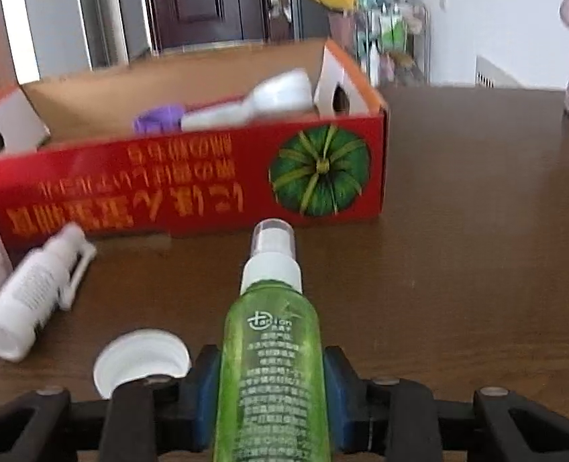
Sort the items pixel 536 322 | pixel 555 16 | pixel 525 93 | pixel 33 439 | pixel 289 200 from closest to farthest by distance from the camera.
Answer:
1. pixel 33 439
2. pixel 536 322
3. pixel 289 200
4. pixel 525 93
5. pixel 555 16

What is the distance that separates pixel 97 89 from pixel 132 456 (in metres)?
0.462

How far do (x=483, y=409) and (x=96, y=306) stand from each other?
21.7 centimetres

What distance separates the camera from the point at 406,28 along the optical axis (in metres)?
1.761

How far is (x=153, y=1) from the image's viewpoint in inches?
166.52

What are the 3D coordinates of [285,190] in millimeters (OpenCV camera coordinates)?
(1, -23, 288)

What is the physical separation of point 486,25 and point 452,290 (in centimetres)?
128.4

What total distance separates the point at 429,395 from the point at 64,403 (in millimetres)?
69

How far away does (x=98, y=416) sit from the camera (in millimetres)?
87

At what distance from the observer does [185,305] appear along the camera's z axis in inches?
9.80

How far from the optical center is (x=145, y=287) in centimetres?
26.2

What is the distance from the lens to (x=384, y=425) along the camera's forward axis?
0.298 ft

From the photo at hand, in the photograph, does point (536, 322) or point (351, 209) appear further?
point (351, 209)

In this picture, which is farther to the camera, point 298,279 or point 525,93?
point 525,93

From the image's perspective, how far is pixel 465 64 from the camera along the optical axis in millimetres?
1475

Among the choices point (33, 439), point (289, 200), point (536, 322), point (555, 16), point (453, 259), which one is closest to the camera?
point (33, 439)

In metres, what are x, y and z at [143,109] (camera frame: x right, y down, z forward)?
(-0.140, -0.122, 0.476)

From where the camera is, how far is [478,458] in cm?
7.9

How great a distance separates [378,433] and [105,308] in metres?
0.193

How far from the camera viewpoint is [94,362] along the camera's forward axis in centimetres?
21.5

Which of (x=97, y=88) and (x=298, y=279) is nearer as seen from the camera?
(x=298, y=279)

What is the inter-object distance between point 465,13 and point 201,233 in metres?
1.463

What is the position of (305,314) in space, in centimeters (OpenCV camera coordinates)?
(0.6, 2.4, 14.1)
